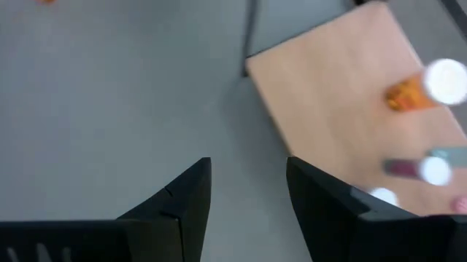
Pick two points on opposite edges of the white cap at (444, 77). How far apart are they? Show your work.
True size ≈ 4.4 cm
Edges: (444, 59), (444, 103)
Apparent size = 103 - 59 = 44 px
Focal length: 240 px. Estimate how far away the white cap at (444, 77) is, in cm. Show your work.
Depth = focal length · true size / apparent size = 240 · 4.4 / 44 = 24.0 cm
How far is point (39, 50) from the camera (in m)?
0.344
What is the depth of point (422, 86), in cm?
23.0
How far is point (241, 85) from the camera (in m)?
0.338
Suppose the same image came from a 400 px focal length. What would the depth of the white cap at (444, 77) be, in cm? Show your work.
Depth = focal length · true size / apparent size = 400 · 4.4 / 44 = 40.0 cm
